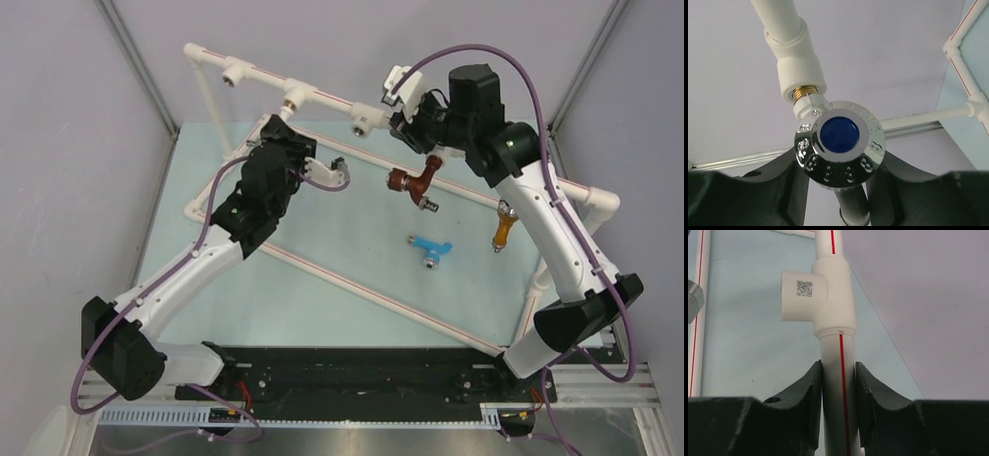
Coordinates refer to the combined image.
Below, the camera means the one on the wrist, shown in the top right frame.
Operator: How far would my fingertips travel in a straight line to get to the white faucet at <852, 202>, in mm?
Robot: 57 millimetres
